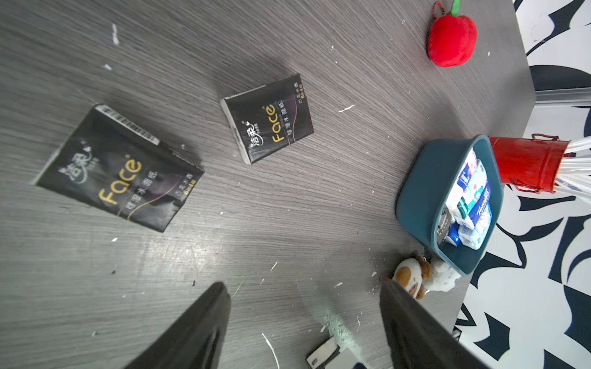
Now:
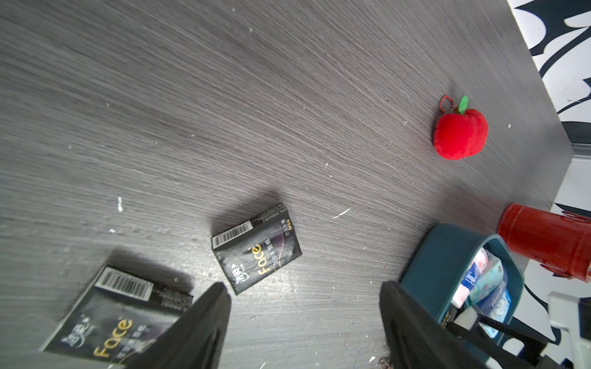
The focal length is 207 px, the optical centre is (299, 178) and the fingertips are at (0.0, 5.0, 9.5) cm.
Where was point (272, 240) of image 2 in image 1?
[285, 104]
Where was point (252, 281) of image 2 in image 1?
[266, 151]
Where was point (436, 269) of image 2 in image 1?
[432, 175]
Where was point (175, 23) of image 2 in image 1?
out of view
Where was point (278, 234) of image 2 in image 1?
[291, 99]
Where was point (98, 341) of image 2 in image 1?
[103, 182]
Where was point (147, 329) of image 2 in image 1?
[159, 178]
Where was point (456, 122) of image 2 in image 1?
[450, 23]
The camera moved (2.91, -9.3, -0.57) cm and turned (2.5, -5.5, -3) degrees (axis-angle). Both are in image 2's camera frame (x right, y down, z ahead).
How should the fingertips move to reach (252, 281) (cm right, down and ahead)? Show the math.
Match in image 1: (266, 151)
Lens distortion: small
Corrected for the turn = (266, 151) rotated by (-2.5, 5.5, 3) degrees = (287, 159)
Parallax in y = 159 - 281 = -122 px
Pixels from centre = 159 - 178 = -19 px
Depth = (focal length · move down - pixels from centre · move ahead) / parallax = (207 · (-9.3) - (-19) · (-0.57)) / (-122) = (-1925.1 - 10.83) / (-122) = -1935.93 / (-122) = 15.9 cm
Right of the camera ≈ -3.6 cm
Down from the camera ≈ 7.4 cm
Offset = (right, down, depth) - fingertips = (-3.6, 7.4, 15.9) - (0.0, 5.0, 9.5) = (-3.6, 2.4, 6.4) cm
Is that point where the fingertips would close? no
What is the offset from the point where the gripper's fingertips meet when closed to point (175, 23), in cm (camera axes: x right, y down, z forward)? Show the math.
Match in image 1: out of view, so can't triangulate
Depth by eye ≈ 13.1 cm
Right of the camera ≈ -7.9 cm
Down from the camera ≈ -9.2 cm
Offset = (right, down, depth) - fingertips = (-7.9, -9.2, 13.1) - (0.0, 5.0, 9.5) = (-7.9, -14.2, 3.6) cm
Is that point where the fingertips would close? no
